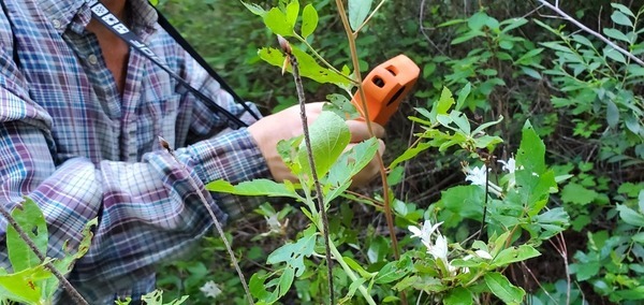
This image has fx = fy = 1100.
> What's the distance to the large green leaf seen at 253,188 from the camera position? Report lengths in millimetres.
I'd say 946 mm.
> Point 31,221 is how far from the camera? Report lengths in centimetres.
Its depth is about 91.0 cm.
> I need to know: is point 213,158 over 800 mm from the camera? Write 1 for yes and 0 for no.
1
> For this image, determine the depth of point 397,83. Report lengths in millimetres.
1274 mm from the camera.
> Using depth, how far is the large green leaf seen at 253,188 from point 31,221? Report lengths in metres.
Roughly 0.187 m.
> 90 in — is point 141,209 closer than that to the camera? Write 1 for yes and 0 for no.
1
